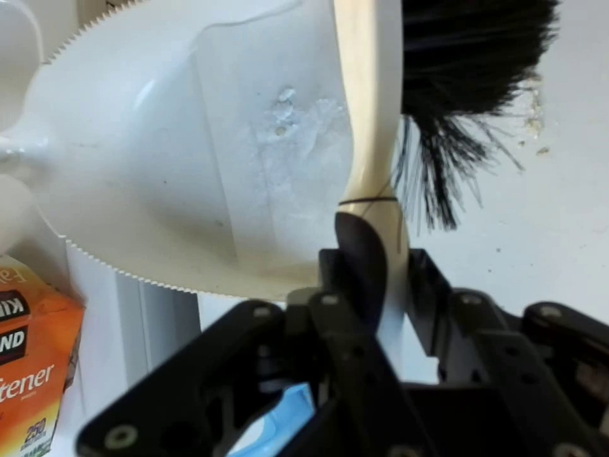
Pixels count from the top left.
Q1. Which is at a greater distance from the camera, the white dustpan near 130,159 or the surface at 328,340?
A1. The white dustpan near 130,159.

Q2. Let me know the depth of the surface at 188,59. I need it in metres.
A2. 0.315 m.

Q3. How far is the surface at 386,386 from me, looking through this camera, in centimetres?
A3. 8.7 cm.

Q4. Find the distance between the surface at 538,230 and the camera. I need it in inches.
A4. 11.7 in.

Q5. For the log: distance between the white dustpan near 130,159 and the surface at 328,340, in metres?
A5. 0.266 m.

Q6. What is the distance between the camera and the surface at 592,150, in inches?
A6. 11.3 in.

